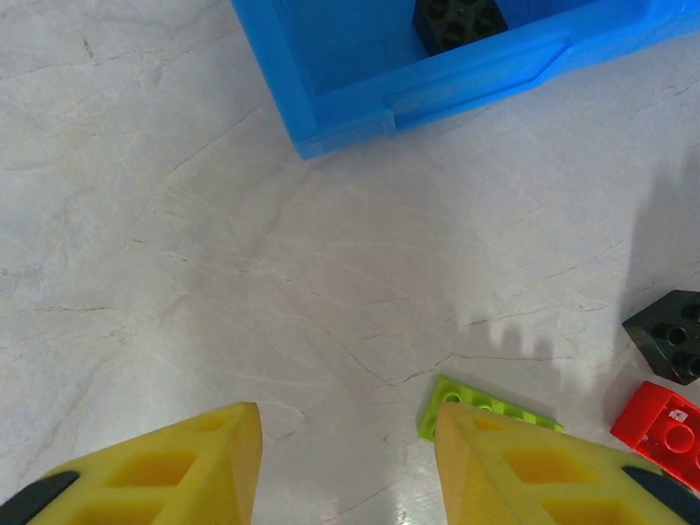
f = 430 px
Operator: After the wrist spins the camera half a turn around its viewing axis, where would the small black lego @ column 664, row 330 be relative to the lime-green brick @ column 448, row 391: left or right?
Robot: left
Operator: If this photo were printed on thin paper and viewed through the back against a light, would the lime-green brick @ column 448, row 391 appear to the left or right of the small black lego @ column 664, row 330?
Robot: right
